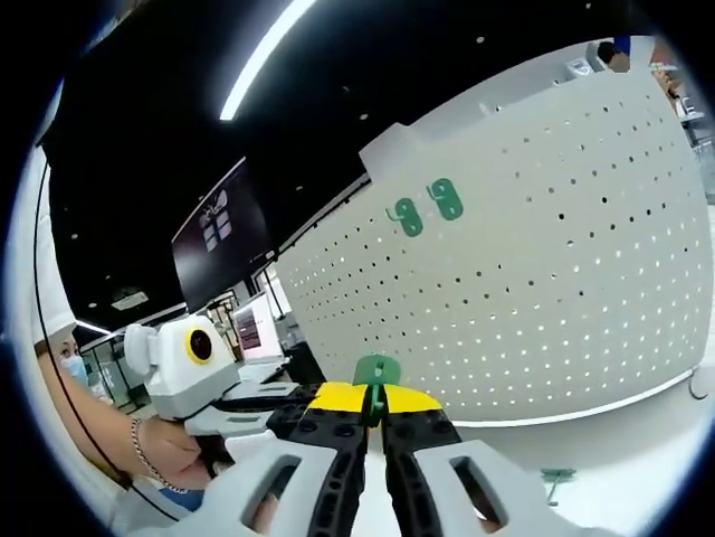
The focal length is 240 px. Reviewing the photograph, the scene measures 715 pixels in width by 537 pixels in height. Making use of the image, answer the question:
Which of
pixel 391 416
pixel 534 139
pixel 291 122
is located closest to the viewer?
pixel 391 416

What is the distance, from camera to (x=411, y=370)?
32.8cm

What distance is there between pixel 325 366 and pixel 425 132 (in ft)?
9.547

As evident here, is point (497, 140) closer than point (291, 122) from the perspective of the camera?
Yes

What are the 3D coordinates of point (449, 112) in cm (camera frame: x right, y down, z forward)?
(93.8, -192.8, 222.4)

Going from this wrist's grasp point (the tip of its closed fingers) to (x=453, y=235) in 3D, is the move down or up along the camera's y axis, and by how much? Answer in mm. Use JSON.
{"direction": "up", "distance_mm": 96}

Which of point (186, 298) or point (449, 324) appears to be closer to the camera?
point (449, 324)

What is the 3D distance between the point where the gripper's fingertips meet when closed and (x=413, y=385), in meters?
0.243

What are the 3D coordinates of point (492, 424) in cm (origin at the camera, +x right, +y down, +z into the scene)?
(17.7, 22.0, 26.0)

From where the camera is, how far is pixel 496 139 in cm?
17.6

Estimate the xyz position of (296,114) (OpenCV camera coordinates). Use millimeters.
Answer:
(-837, -1795, 2123)

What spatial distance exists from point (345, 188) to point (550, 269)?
3.930 metres

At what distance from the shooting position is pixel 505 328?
0.225m

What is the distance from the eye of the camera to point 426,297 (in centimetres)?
27.9

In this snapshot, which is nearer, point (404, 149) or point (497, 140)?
point (497, 140)

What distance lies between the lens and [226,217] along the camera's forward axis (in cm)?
66.2

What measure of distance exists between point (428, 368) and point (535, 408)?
16.9cm

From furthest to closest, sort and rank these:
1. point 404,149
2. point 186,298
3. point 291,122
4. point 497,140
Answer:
point 404,149 > point 291,122 > point 186,298 > point 497,140

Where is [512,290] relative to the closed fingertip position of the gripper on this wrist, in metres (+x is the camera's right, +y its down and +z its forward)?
(0.134, -0.039, 0.084)

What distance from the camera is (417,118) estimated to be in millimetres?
2613

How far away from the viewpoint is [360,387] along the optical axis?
0.102m

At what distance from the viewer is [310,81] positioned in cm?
173.7

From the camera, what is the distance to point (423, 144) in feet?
8.369

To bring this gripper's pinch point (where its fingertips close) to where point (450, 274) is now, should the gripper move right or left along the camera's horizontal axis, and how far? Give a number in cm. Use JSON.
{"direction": "right", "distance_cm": 7.7}

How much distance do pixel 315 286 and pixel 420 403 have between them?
13.81 inches

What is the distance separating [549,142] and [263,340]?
0.901m

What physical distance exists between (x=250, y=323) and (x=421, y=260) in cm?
77.7
